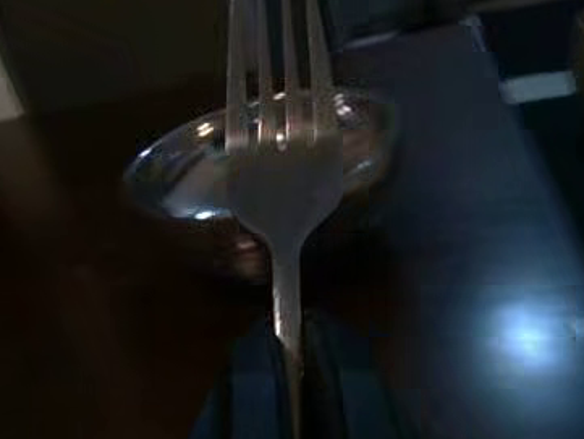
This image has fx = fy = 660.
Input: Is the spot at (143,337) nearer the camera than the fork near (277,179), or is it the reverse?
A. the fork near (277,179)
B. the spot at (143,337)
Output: A.
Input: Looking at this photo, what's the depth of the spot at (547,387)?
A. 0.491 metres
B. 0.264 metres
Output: B.
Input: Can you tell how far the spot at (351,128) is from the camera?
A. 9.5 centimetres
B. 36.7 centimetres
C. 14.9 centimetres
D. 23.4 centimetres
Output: B.
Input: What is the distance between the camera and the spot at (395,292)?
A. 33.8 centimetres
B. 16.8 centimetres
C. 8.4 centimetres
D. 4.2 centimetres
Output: A.
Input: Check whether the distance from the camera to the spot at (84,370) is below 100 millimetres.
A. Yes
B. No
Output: B.
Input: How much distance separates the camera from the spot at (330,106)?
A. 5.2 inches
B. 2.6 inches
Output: A.
